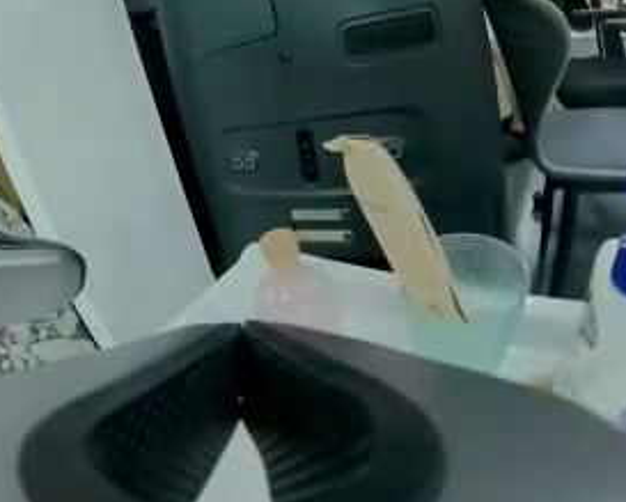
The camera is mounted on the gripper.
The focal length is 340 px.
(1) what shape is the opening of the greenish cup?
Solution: round
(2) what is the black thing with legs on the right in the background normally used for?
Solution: sitting on
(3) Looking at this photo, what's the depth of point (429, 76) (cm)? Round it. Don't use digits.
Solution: forty-one centimetres
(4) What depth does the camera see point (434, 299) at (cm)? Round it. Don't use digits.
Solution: twenty centimetres
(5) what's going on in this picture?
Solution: a dark gripper is in front of a white surface holding a small pinkish bottle, a see-through greenish cup with a long tan object by it, and part of a white and blue container, with a dark panel and chairs behind.
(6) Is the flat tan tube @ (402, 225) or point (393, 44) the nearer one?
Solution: the flat tan tube @ (402, 225)
